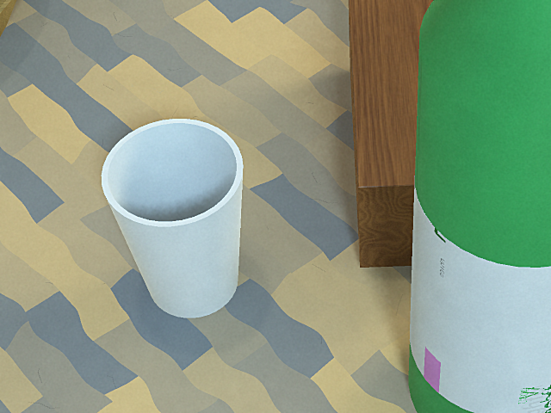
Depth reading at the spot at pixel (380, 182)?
63.3 cm
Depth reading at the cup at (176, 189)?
66.7 cm
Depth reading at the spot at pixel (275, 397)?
63.7 cm
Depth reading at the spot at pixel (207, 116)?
76.3 cm
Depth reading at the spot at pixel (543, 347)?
53.2 cm
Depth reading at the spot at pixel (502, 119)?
43.1 cm
